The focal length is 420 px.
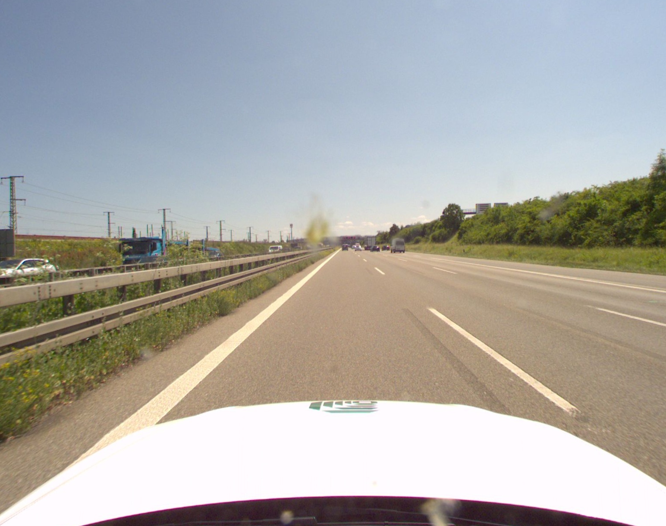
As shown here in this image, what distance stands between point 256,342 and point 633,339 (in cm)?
580

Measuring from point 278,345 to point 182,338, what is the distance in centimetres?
175

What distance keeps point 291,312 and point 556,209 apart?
155ft

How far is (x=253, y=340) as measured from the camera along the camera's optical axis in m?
6.87

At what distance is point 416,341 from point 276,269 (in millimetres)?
13204

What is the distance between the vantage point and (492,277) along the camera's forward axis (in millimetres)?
18327

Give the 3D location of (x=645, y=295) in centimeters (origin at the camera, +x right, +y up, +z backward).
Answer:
(854, -89, -1142)

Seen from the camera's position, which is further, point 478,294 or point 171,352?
point 478,294

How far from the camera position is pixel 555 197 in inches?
2045

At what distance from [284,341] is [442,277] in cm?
1318

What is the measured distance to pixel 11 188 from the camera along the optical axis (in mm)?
58998

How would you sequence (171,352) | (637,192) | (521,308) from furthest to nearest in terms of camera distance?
(637,192), (521,308), (171,352)

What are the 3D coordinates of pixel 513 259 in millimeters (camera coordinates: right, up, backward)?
(15358, 344, -35446)

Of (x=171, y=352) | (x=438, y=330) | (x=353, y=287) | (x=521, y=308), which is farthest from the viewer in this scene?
(x=353, y=287)

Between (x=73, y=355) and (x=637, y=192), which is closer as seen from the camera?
(x=73, y=355)

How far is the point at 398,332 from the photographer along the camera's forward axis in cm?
730

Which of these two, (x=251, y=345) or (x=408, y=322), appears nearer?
(x=251, y=345)

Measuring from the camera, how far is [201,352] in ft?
20.2

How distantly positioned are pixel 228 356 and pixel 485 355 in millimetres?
3515

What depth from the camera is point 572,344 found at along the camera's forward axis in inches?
244

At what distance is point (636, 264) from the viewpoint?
2370 centimetres

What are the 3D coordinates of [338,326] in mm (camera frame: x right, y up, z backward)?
(112, -1174, -8016)

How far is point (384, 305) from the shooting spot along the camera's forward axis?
1069 centimetres
